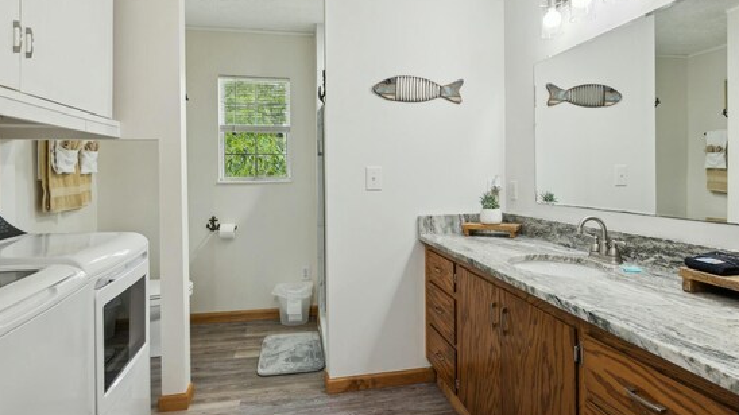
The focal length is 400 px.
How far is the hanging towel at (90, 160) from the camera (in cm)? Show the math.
Edges: (89, 141), (88, 174)
True size ≈ 24.3 cm
Size in the image = √((89 - 88)² + (174 - 141)²) = 33 px
Depth = focal length · true size / size in the image = 400 · 24.3 / 33 = 294.5 cm
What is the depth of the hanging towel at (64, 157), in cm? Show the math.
Edges: (59, 141), (59, 174)
True size ≈ 21.1 cm
Size in the image = 174 - 141 = 33 px
Depth = focal length · true size / size in the image = 400 · 21.1 / 33 = 255.8 cm
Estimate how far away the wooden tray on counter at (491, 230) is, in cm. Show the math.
Edges: (461, 227), (520, 230)
True size ≈ 35.1 cm
Size in the image = √((520 - 461)² + (230 - 227)²) = 59 px
Depth = focal length · true size / size in the image = 400 · 35.1 / 59 = 238.0 cm
